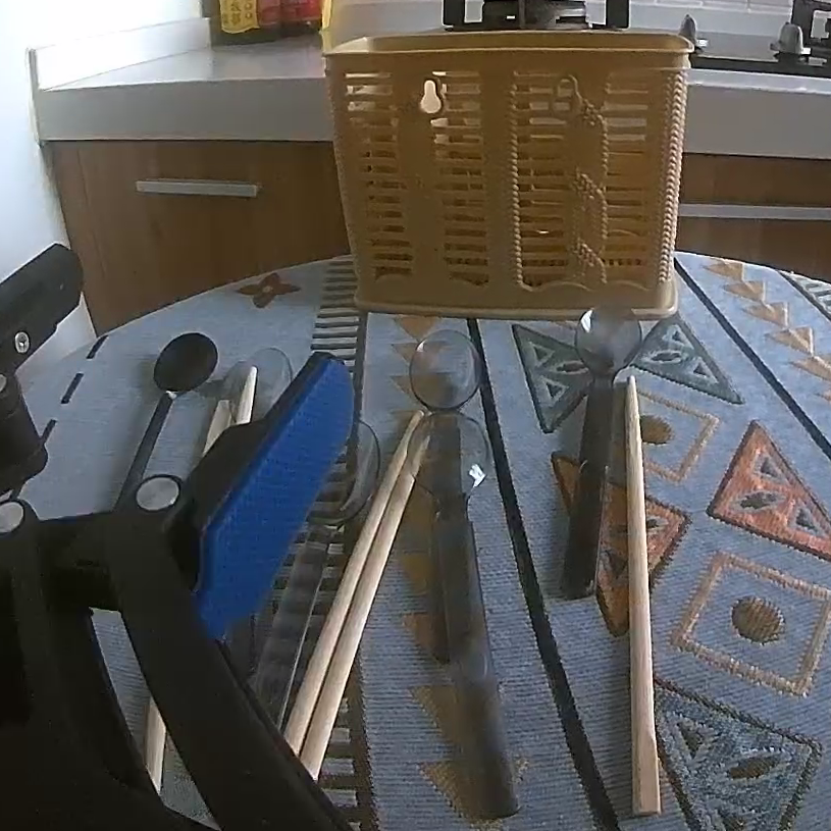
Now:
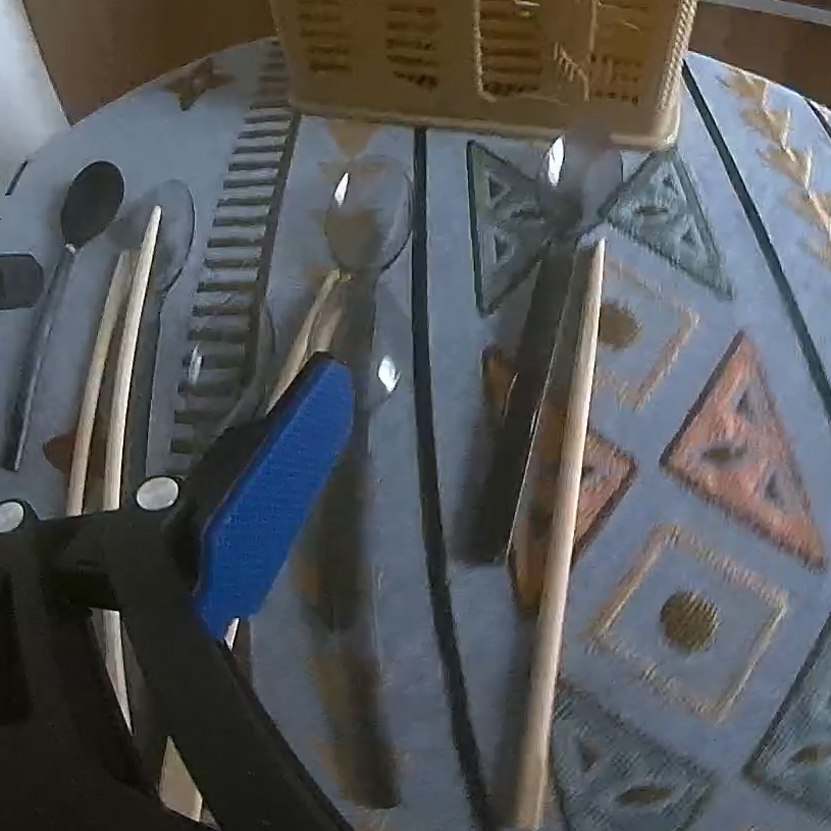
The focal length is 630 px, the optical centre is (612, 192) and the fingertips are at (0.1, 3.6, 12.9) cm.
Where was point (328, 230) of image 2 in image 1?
[410, 386]
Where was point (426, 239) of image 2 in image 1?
[492, 390]
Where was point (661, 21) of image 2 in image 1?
[654, 212]
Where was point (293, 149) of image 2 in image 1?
[365, 335]
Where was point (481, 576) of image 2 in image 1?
[575, 608]
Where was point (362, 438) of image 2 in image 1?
[459, 519]
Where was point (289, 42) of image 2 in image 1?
[358, 250]
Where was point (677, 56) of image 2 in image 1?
[669, 242]
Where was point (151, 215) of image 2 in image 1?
[248, 374]
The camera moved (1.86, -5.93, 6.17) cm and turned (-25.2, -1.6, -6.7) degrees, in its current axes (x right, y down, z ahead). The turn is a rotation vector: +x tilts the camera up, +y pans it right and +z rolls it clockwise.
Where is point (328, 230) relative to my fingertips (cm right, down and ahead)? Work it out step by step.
Match in image 1: (410, 386)
Lens distortion: too large to triangulate
Depth ≈ 22.3 cm
Right of the camera ≈ -10.8 cm
Down from the camera ≈ 1.4 cm
From the fingertips = (right, down, depth) - fingertips = (-10.8, 1.4, 22.3) - (0.1, 3.6, 12.9) = (-10.9, -2.2, 9.4) cm
If I closed now, would that point be between the fingertips? no
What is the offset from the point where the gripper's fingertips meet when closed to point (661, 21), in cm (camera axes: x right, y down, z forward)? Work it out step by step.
Match in image 1: (654, 212)
Lens distortion: small
Without the rotation = (654, 212) rotated by (25.2, 1.6, 6.7) degrees = (691, -73)
Parallax in y = -73 - 21 = -94 px
Pixels from centre = -73 - 192 = -265 px
Depth = (focal length * move down - pixels from centre * move ahead) / parallax = (630 * (-5.93) - (-265) * 6.17) / (-94) = (-3735.9 - (-1635.05)) / (-94) = -2100.85 / (-94) = 22.3 cm
Right of the camera ≈ 1.8 cm
Down from the camera ≈ -6.2 cm
From the fingertips = (right, down, depth) - fingertips = (1.8, -6.2, 22.3) - (0.1, 3.6, 12.9) = (1.7, -9.8, 9.4) cm
If I closed now, would that point be between the fingertips? no
